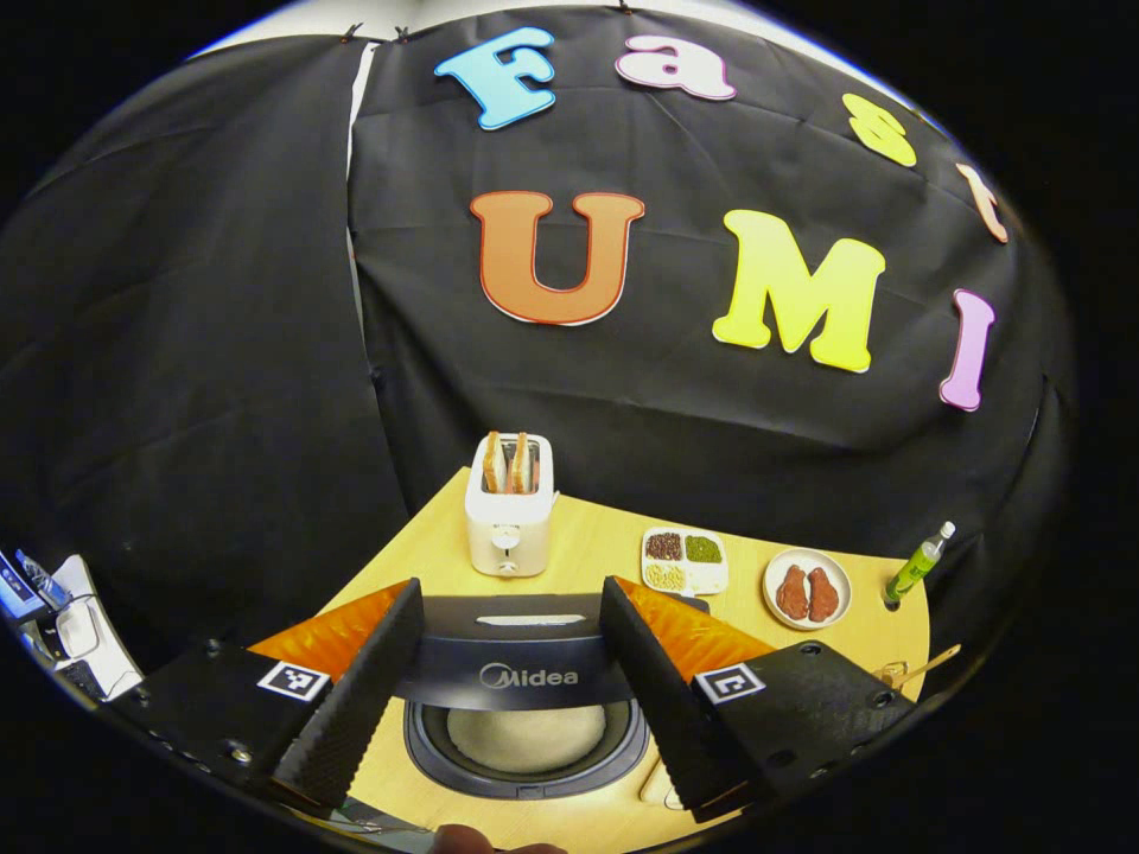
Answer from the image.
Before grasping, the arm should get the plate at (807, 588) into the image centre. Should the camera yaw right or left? right
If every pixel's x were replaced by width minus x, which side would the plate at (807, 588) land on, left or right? left
